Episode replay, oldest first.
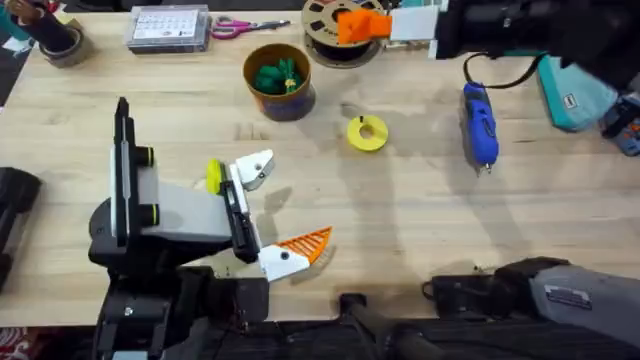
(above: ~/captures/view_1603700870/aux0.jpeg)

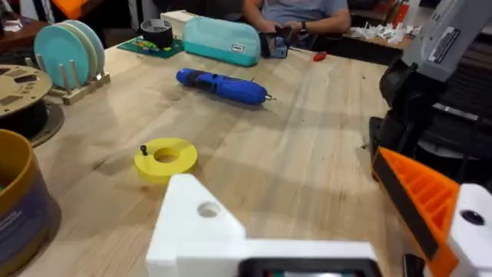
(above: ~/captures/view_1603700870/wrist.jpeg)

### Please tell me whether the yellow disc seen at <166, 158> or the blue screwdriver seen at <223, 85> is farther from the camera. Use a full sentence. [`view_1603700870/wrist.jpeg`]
Comparing how far the yellow disc seen at <166, 158> and the blue screwdriver seen at <223, 85> are from the camera, the farther is the blue screwdriver.

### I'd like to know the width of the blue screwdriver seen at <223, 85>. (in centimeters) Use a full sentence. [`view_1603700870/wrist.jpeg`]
In reality, the blue screwdriver seen at <223, 85> is 4.7 cm wide.

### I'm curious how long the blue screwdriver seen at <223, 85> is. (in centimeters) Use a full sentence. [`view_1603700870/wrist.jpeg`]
At its longest, the blue screwdriver seen at <223, 85> measures roughly 21.2 cm.

